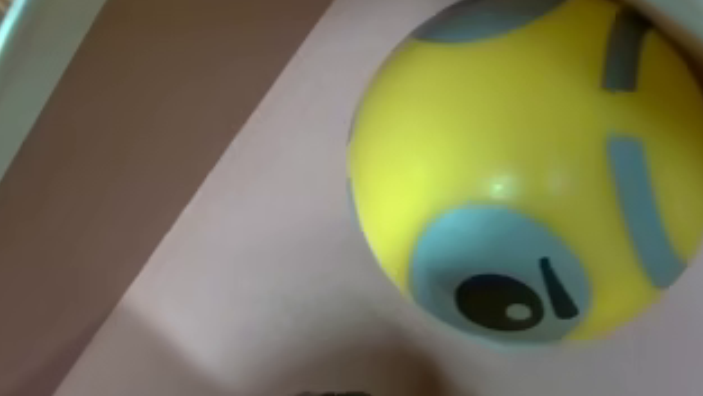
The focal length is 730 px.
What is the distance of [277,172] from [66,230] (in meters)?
0.06

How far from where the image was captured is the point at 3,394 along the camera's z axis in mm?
170

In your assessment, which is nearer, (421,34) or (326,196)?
(421,34)

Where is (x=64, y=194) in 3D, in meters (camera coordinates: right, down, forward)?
(-0.047, -0.001, 0.118)

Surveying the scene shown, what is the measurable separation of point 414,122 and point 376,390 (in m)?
0.09

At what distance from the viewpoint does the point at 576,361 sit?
0.16 m

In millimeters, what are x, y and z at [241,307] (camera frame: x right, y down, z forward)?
(-28, 27, 182)

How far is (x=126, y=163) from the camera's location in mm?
129

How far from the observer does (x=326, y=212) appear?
17.0 cm

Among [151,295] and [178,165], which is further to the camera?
[151,295]

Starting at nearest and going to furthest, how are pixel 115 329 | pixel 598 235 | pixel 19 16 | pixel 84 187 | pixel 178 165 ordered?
1. pixel 19 16
2. pixel 598 235
3. pixel 84 187
4. pixel 178 165
5. pixel 115 329

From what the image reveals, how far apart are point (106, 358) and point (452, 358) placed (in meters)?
0.10

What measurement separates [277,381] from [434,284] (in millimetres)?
89

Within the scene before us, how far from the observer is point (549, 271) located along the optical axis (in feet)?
0.33

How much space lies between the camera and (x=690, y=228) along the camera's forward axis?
4.03 inches

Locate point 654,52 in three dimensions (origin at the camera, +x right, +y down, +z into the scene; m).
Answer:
(0.041, -0.020, 0.101)

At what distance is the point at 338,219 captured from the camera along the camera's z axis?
169 mm

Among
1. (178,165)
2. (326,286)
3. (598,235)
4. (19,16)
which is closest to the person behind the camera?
(19,16)

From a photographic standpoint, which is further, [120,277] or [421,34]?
[120,277]

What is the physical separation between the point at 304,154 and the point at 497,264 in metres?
0.08

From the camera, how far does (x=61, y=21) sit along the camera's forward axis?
0.08m

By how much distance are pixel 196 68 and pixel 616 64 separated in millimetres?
68

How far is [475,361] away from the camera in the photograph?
16.6 centimetres
